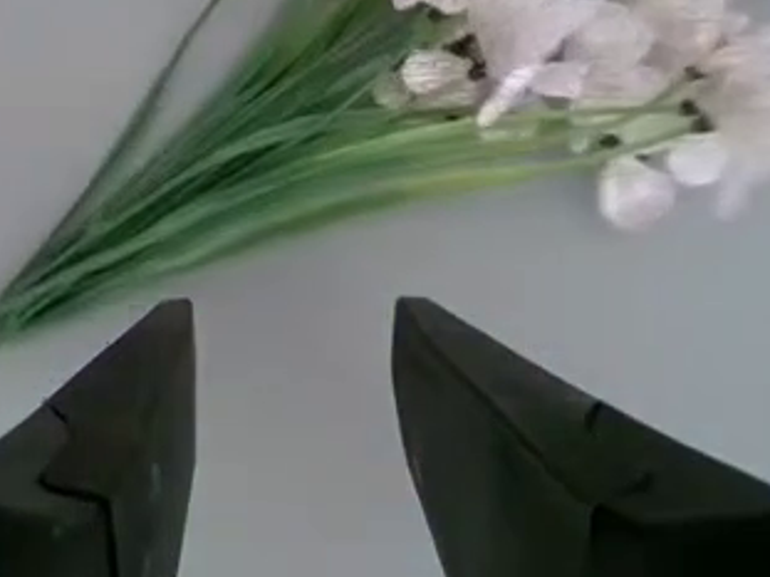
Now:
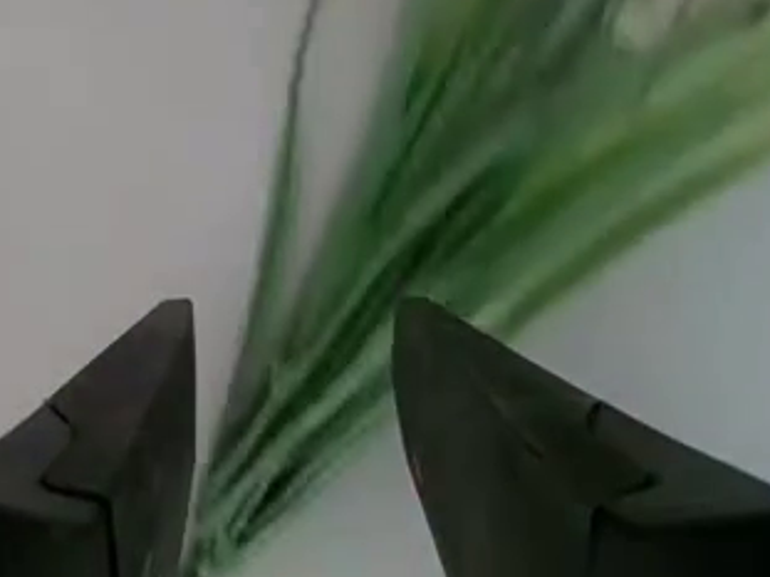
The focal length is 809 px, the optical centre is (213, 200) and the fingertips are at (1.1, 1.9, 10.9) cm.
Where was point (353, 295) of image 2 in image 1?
[164, 188]
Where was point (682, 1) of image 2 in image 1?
[411, 96]
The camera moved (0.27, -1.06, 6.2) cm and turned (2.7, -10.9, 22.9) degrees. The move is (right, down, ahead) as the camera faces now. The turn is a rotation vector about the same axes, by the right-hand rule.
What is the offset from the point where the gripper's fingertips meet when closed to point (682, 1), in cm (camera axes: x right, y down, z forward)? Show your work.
Match in image 1: (411, 96)
Lens distortion: small
Without the rotation = (411, 96) rotated by (-2.7, 10.9, -22.9) degrees = (524, 25)
Shift in x = 524 - 682 = -158 px
Pixels from centre = 524 - 213 = 311 px
Depth = (focal length * move right - pixels from centre * move ahead) / shift = (809 * 0.27 - 311 * 6.2) / (-158) = (218.43 - 1928.2) / (-158) = -1709.77 / (-158) = 10.8 cm
Right of the camera = (x - centre x) * depth / focal length = (682 - 213) * 10.8 / 809 = 6.3 cm
Down from the camera = (y - centre y) * depth / focal length = (1 - 200) * 10.8 / 809 = -2.7 cm
From the fingertips = (right, down, depth) - fingertips = (6.3, -2.7, 10.8) - (1.1, 1.9, 10.9) = (5.2, -4.6, -0.1) cm
Between the fingers? no
